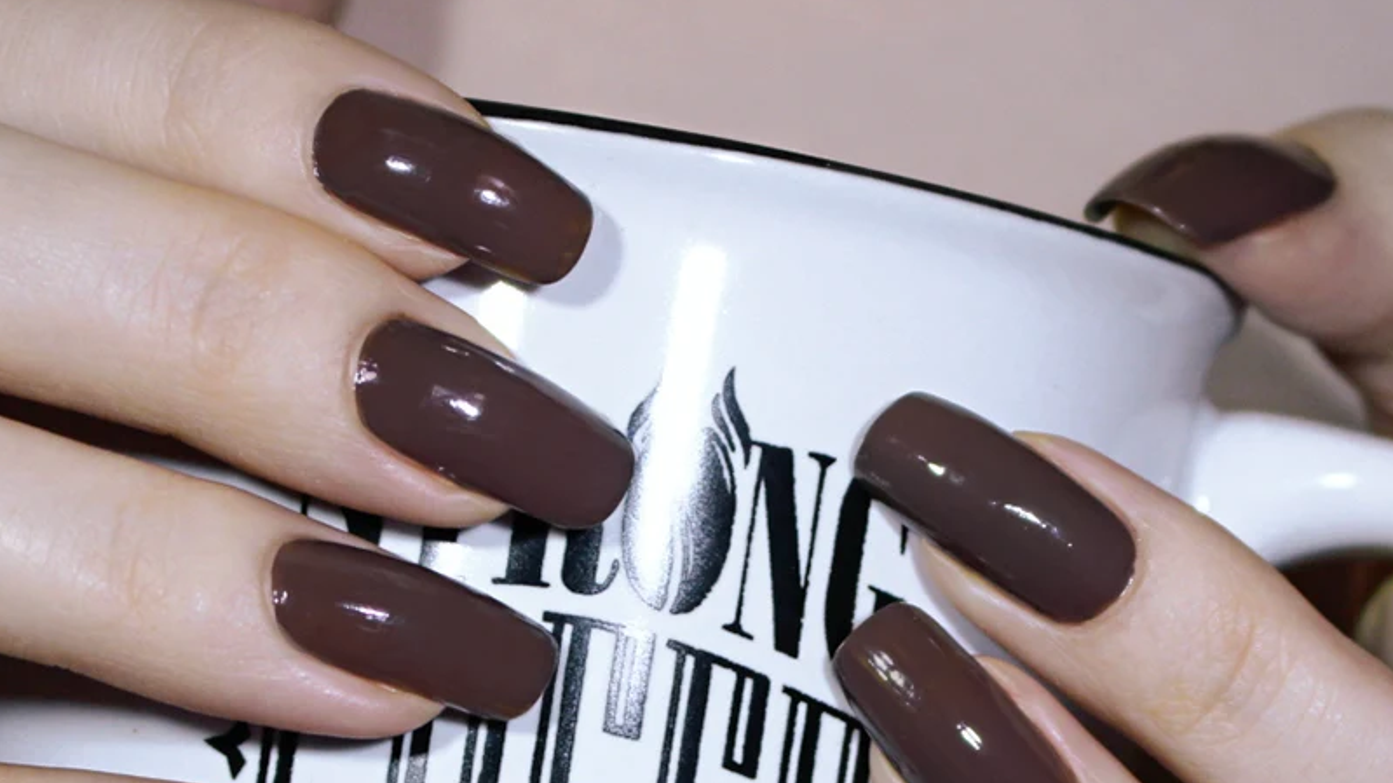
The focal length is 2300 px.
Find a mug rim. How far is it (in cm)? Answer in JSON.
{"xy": [839, 168], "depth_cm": 14.7}
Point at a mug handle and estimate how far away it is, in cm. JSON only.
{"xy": [1303, 522], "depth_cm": 17.7}
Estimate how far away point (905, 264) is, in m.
0.150
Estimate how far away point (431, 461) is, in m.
0.152
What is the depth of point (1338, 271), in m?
0.231
